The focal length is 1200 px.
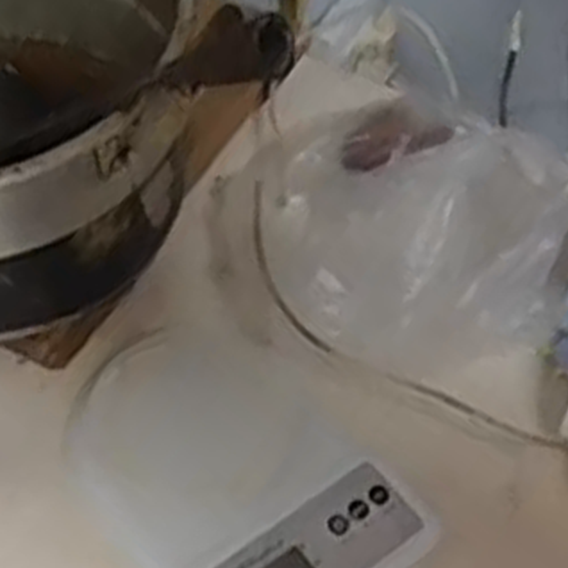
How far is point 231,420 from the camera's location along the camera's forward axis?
0.69 metres

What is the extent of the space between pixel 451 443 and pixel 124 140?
25.3 centimetres

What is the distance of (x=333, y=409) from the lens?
694 millimetres

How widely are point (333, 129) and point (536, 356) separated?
214 mm

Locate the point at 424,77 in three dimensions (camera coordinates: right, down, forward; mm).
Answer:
(116, -170, 1033)

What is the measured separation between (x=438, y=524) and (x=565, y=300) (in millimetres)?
162

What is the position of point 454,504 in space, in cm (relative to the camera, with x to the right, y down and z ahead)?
(9.6, 12.4, 67.4)

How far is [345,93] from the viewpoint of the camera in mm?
930

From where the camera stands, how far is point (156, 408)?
68.0 centimetres

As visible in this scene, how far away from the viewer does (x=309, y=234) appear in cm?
83.9

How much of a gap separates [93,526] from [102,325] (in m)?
0.18

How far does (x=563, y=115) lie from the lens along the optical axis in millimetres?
1013

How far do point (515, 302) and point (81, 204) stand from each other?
0.26 m

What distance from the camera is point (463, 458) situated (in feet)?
2.27

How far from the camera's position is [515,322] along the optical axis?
715 mm

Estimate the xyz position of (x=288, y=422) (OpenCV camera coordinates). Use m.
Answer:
(0.003, 0.080, 0.690)

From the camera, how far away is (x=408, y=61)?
1.04m
